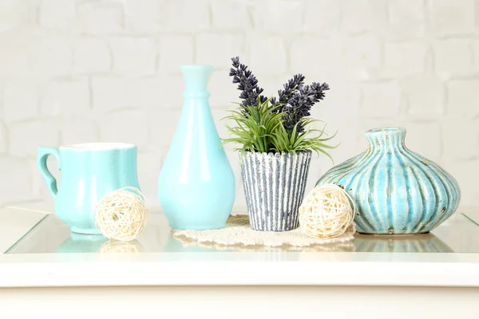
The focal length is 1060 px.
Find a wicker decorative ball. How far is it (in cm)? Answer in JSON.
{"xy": [326, 212], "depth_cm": 112.0}
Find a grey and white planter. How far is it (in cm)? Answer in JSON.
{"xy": [275, 188], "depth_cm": 117.2}
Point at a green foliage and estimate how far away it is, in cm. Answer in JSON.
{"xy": [273, 131], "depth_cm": 117.0}
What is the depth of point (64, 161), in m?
1.198
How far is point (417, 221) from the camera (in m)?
1.153
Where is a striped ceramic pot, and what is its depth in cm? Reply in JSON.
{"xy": [396, 187], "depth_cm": 114.3}
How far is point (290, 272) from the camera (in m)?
1.010
